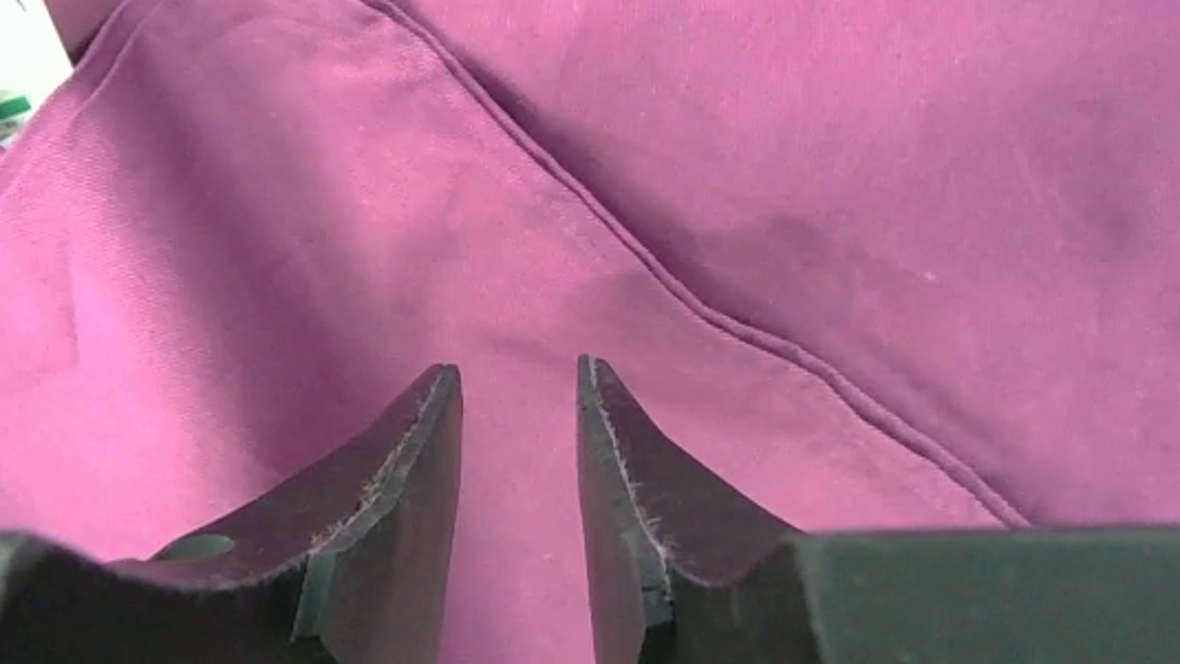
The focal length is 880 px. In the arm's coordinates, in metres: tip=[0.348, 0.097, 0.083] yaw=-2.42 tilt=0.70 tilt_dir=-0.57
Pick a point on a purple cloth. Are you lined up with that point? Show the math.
Purple cloth: pixel (843, 120)
Spot straight below the gripper: (574, 307)
Error right in the picture ~ 0.055 m
Error up in the picture ~ 0.042 m
Picture right, in the arm's axes = (cos(yaw), sin(yaw)) = (cos(-2.42), sin(-2.42)) = (-0.751, -0.661)
Picture up, in the arm's axes = (-sin(yaw), cos(yaw)) = (0.661, -0.751)
Move = error right * picture right + error up * picture up = 0.055 * (-0.751, -0.661) + 0.042 * (0.661, -0.751) = (-0.014, -0.068) m
Goal = tip + move = (0.348, 0.097) + (-0.014, -0.068) = (0.334, 0.029) m
Distance to move = sqrt((-0.014)**2 + (-0.068)**2) = 0.069 m
Lined up (within 0.02 m)? 0.069 >= 0.02, so no
